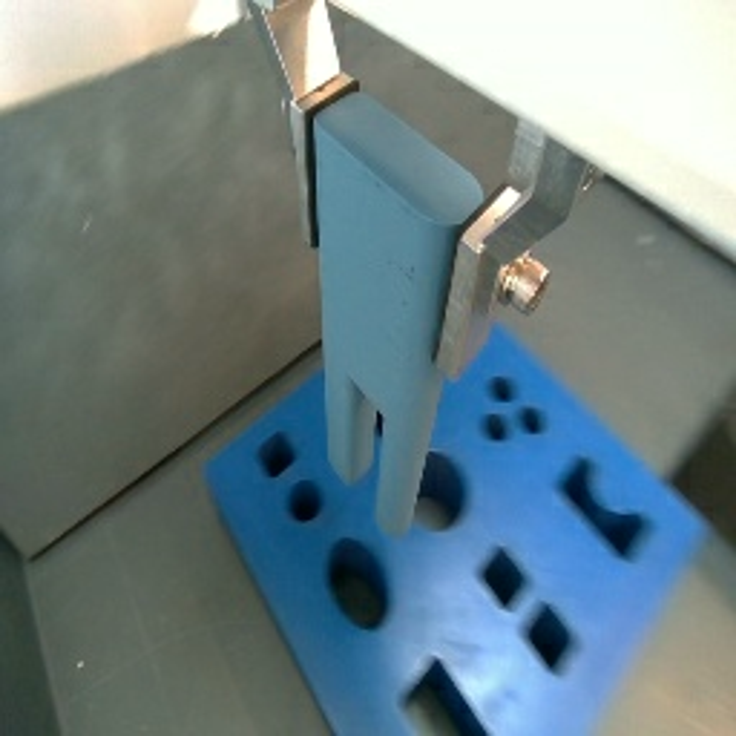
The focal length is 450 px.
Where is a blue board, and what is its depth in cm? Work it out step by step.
Position in the image: (556, 553)
Endpoints: (315, 685), (582, 408)
Size in the image = √((582 - 315)² + (685 - 408)²) = 385 px
Real size ≈ 22.9 cm
Distance from the camera = focal length · real size / size in the image = 450 · 22.9 / 385 = 26.8 cm
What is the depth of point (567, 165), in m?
0.091
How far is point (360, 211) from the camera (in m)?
0.130
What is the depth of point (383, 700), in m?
0.236
